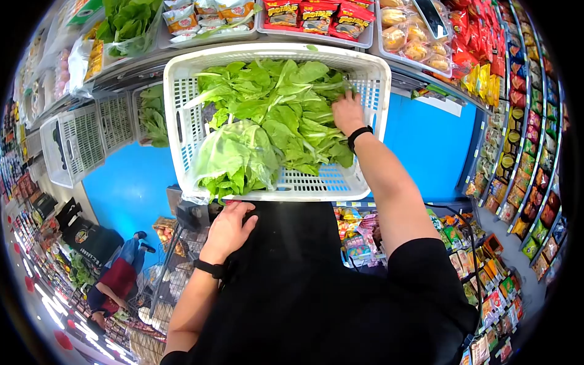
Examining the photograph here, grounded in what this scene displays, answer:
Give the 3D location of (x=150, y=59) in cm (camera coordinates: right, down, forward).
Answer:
(-64.0, -55.2, 53.4)

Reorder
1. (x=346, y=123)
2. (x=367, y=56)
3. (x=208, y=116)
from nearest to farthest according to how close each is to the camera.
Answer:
(x=367, y=56) < (x=346, y=123) < (x=208, y=116)

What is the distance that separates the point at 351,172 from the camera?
0.666 m

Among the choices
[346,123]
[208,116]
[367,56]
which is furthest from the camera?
[208,116]

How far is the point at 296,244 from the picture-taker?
17.74 inches

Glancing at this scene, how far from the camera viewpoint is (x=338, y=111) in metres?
0.534

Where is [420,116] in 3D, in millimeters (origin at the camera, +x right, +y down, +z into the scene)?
(1119, -556, 1290)

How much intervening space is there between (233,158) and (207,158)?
0.102 m

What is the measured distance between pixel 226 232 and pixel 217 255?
56 millimetres

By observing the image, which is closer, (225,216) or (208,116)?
(225,216)

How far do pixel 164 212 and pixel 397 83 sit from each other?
2398mm

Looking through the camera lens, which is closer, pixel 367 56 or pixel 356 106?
pixel 367 56

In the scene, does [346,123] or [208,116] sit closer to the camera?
[346,123]

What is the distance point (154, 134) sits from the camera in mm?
986

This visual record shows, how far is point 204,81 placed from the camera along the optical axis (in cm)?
56.0

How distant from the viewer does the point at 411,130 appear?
1.405 meters

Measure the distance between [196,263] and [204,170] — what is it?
0.276 meters

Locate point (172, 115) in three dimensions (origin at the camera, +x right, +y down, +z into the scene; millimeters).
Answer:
(-332, -184, 426)

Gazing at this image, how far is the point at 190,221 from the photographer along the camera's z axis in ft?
4.692

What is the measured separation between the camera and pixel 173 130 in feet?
1.460

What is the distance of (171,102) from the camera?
1.338 feet

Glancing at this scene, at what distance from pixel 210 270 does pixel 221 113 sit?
1.649 feet

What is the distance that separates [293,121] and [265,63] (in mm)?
213
